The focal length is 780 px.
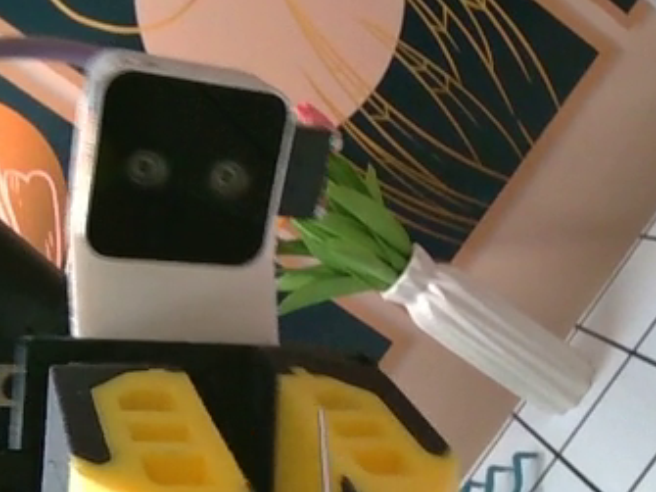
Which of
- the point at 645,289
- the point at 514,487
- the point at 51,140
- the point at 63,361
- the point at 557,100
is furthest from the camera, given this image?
the point at 557,100

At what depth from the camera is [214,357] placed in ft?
0.568

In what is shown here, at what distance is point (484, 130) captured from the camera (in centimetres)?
76.2

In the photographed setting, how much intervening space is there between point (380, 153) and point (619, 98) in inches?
9.57

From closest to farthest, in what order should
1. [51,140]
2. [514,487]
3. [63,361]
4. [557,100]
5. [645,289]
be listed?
[63,361]
[514,487]
[645,289]
[51,140]
[557,100]

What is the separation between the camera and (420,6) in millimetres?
745

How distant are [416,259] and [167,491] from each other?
505mm

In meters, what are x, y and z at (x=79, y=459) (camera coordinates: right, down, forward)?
(-0.038, 0.032, 0.114)

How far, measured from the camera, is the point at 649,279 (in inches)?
25.67

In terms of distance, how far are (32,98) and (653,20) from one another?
1.965 feet

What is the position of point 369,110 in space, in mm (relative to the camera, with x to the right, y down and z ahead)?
(39, -128, 749)

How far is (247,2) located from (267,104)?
0.592m

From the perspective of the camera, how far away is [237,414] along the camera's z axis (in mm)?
173

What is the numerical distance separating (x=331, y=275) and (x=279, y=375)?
0.459 metres

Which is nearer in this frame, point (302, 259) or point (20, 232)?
point (302, 259)

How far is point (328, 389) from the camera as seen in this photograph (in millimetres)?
156

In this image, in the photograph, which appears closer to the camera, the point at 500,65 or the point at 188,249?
the point at 188,249

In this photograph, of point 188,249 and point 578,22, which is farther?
point 578,22

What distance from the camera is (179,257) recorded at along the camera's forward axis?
0.177 metres

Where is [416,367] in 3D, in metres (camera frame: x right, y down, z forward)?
(0.087, 0.121, 0.768)

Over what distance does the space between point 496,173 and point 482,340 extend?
8.56 inches

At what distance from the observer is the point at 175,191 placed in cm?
17.1

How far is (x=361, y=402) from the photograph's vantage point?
154mm
